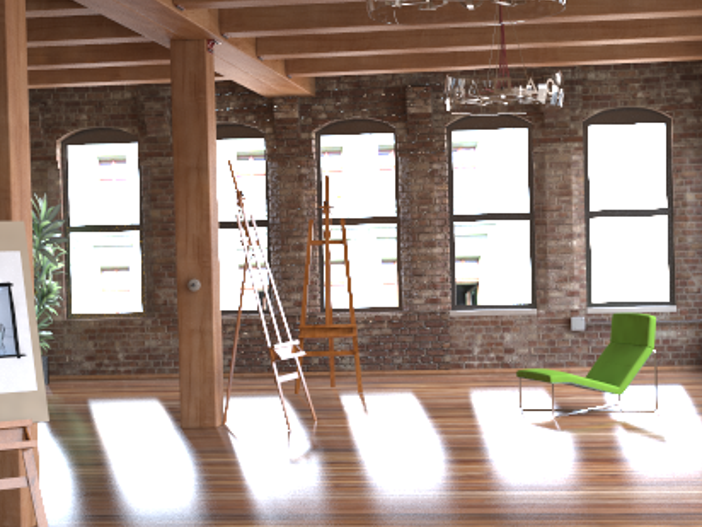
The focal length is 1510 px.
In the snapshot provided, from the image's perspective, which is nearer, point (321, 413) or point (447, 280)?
point (321, 413)

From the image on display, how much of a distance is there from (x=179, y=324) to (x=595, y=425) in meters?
3.35

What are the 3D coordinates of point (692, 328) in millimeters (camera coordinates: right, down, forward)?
(3672, 697, 16216)

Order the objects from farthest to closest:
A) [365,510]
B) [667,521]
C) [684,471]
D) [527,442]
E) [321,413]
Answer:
[321,413], [527,442], [684,471], [365,510], [667,521]

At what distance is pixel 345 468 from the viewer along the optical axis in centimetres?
960

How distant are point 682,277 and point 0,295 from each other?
1067cm

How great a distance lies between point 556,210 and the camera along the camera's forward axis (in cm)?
1640

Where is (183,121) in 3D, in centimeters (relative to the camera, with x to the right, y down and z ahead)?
(-133, -112, 1198)

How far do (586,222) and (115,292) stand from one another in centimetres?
538

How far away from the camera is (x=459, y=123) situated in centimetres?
1667

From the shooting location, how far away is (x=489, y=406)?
42.7ft

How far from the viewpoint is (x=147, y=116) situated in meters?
16.8

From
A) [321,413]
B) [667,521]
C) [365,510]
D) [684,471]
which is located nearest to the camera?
[667,521]

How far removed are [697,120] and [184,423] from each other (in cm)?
708

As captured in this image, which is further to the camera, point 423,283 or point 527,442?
point 423,283

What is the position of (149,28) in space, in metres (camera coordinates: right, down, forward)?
(-1.51, -1.76, 11.30)

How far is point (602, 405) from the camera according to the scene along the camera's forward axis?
12914mm

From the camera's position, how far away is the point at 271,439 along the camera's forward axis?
11.2 meters

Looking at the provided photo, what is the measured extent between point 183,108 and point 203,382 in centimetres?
218

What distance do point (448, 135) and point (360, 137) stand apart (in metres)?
0.99

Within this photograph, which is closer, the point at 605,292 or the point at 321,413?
the point at 321,413

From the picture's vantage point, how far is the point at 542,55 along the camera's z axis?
14.5 metres

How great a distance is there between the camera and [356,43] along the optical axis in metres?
13.3
